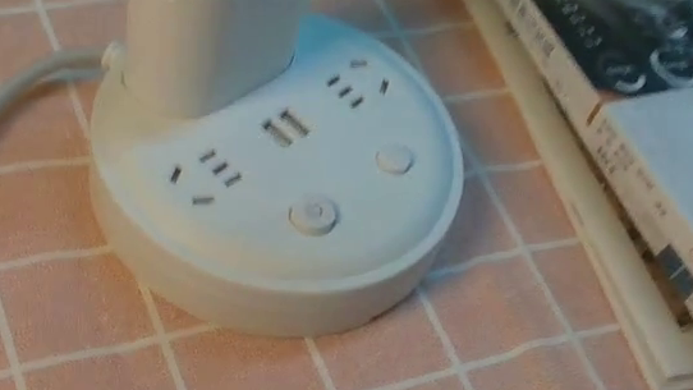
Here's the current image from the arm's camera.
From the surface at (270, 154), how far is the surface at (243, 366)?
[A] 0.072 meters
[B] 0.029 meters
[C] 0.046 meters

[A] 0.072 meters

How far away from the viewer does the surface at (55, 347) sit?
[A] 0.537 meters
[B] 0.783 meters
[C] 0.369 meters

[C] 0.369 meters

Which is at less depth: the surface at (188, 17) or the surface at (563, 124)?
[A] the surface at (188, 17)
[B] the surface at (563, 124)

[A] the surface at (188, 17)

Distance of the surface at (270, 154) from the lens?
[A] 3.388 meters
[B] 1.652 meters
[C] 0.805 meters
[D] 0.393 meters

[D] 0.393 meters

Which would the camera see as farther away: the surface at (388, 244) or the surface at (532, 218)?
[A] the surface at (388, 244)
[B] the surface at (532, 218)

[B] the surface at (532, 218)

What is the distance between the camera and the surface at (243, 366)?
[A] 0.196 meters
[B] 0.378 meters

[B] 0.378 meters

Calculate the distance from the surface at (563, 124) to the surface at (388, 244).
[A] 0.045 meters
[B] 0.074 meters
[C] 0.124 meters

[C] 0.124 meters

